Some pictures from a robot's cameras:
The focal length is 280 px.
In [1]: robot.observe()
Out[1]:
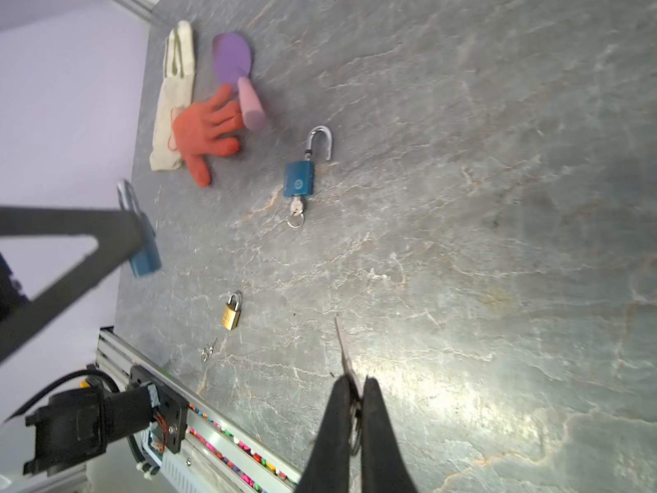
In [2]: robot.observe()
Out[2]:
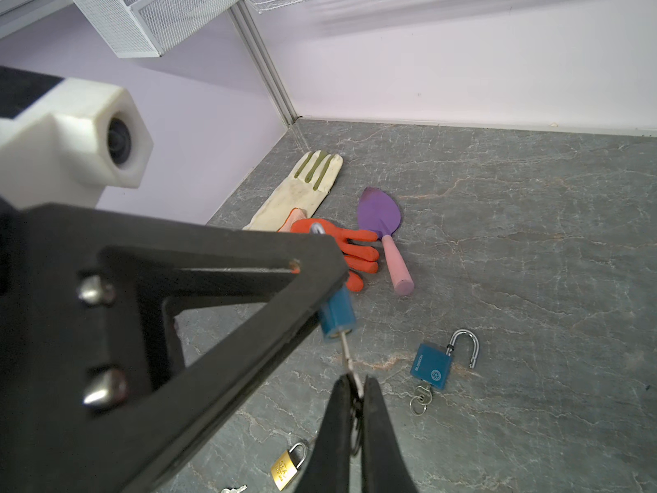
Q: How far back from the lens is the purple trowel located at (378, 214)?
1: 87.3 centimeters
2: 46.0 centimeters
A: 2: 46.0 centimeters
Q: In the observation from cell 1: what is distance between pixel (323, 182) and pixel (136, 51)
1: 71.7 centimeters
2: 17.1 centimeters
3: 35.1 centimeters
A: 1: 71.7 centimeters
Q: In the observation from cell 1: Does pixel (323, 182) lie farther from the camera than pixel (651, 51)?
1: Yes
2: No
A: 1: Yes
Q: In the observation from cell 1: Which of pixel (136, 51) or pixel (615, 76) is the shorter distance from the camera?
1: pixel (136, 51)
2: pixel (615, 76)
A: 2: pixel (615, 76)
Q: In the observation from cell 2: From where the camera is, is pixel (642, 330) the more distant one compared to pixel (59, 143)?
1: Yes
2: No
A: 1: Yes
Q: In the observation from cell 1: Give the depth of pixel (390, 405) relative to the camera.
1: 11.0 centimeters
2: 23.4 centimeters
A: 2: 23.4 centimeters
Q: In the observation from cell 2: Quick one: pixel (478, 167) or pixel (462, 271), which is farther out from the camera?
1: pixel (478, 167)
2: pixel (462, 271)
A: 1: pixel (478, 167)
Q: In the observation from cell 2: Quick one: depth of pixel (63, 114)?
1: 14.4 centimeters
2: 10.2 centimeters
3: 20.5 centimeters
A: 2: 10.2 centimeters
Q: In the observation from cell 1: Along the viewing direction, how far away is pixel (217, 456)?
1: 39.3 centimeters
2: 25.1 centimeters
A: 1: 39.3 centimeters
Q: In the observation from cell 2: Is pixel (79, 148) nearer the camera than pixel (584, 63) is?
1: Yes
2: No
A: 1: Yes
